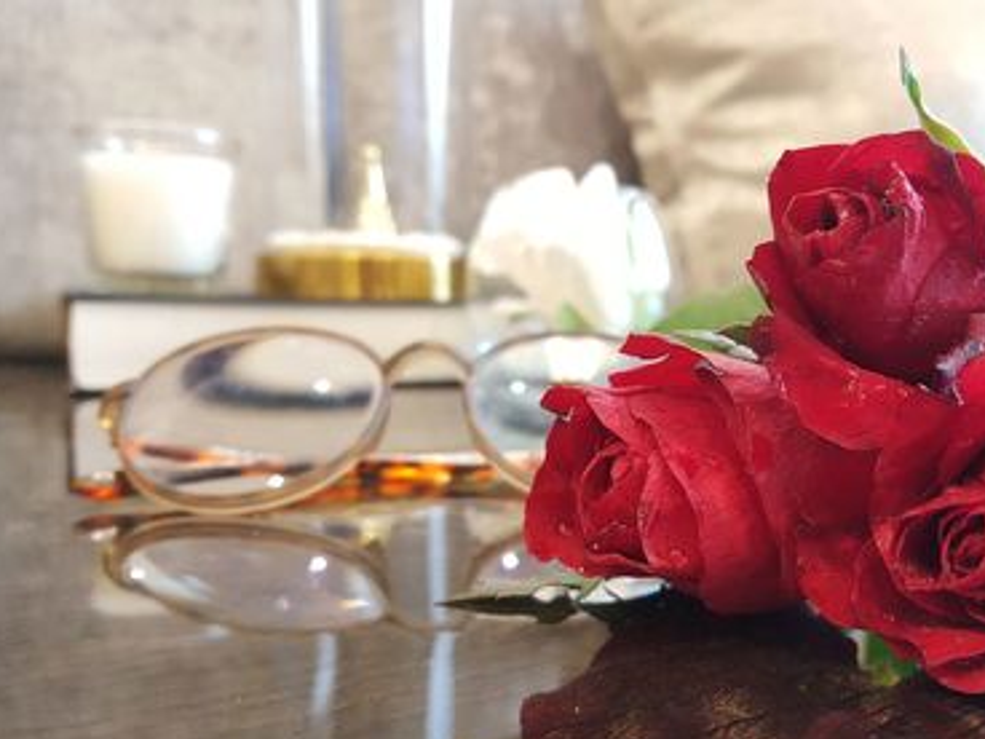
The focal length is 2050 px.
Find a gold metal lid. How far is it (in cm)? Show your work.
Location: (362, 266)
Endpoints: (258, 266), (464, 269)
Span in the image = sqrt((464 - 258)^2 + (269 - 266)^2) = 206 px
True span: about 6.8 cm
Depth = focal length * true span / span in the image = 2050 * 6.8 / 206 = 67.7 cm
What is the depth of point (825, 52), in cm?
60.1
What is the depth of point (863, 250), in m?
0.298
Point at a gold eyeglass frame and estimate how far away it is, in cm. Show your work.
Location: (368, 435)
Endpoints: (116, 451), (614, 349)
Span in the image = sqrt((614 - 116)^2 + (451 - 349)^2) = 508 px
True span: about 11.0 cm
Depth = focal length * true span / span in the image = 2050 * 11.0 / 508 = 44.4 cm
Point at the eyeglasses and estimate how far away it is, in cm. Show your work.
Location: (322, 413)
Endpoints: (113, 435), (616, 365)
Span in the image = sqrt((616 - 113)^2 + (435 - 365)^2) = 508 px
True span: about 11.4 cm
Depth = focal length * true span / span in the image = 2050 * 11.4 / 508 = 46.0 cm
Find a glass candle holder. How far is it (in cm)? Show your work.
Location: (156, 199)
Endpoints: (137, 121), (180, 279)
Span in the image = sqrt((180 - 137)^2 + (279 - 121)^2) = 164 px
True span: about 5.3 cm
Depth = focal length * true span / span in the image = 2050 * 5.3 / 164 = 66.2 cm
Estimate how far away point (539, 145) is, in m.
0.797
